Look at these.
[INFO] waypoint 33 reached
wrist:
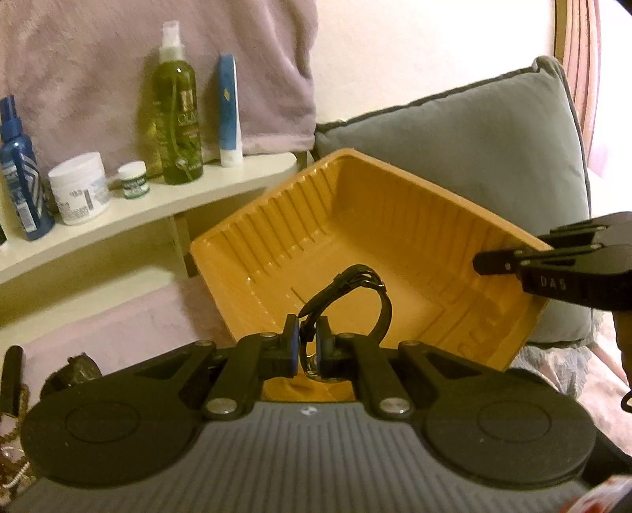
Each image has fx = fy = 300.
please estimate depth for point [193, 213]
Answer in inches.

Roughly 11.9 in.

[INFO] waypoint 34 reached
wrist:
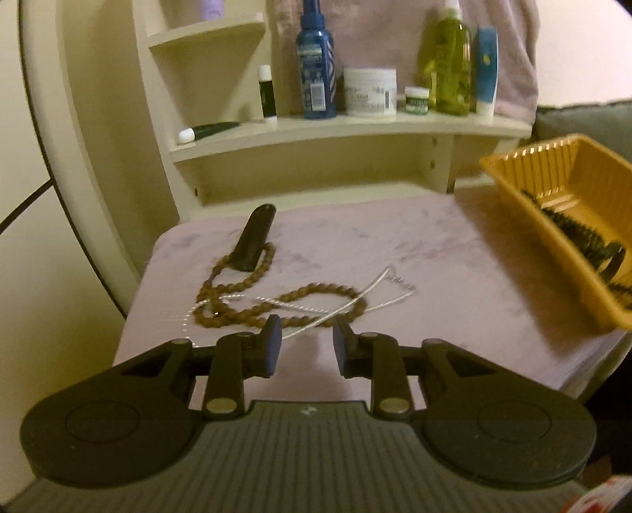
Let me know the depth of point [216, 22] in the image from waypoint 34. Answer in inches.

Roughly 8.0 in.

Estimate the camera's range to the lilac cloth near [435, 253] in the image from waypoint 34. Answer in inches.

Roughly 10.0 in.

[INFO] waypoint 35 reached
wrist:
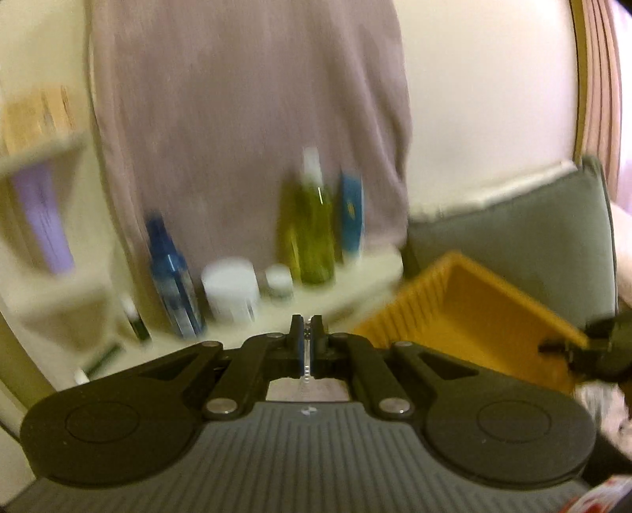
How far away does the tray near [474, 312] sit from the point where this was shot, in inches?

Roughly 15.0 in.

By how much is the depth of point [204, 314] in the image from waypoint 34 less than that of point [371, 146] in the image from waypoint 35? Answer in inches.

6.7 in.

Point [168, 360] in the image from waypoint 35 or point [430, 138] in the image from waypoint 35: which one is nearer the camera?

Point [168, 360] in the image from waypoint 35.

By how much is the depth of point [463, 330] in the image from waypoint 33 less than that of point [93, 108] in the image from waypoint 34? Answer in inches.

3.2 in.

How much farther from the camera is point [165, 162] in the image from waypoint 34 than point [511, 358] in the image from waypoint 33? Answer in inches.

5.6 in.

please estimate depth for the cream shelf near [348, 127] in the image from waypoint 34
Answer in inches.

Roughly 11.2 in.

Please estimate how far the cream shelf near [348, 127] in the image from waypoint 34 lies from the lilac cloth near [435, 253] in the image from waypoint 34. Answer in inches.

Roughly 6.1 in.

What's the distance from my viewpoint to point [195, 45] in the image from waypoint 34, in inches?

Roughly 10.9 in.

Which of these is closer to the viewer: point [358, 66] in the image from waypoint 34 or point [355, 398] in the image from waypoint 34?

Point [355, 398] in the image from waypoint 34.

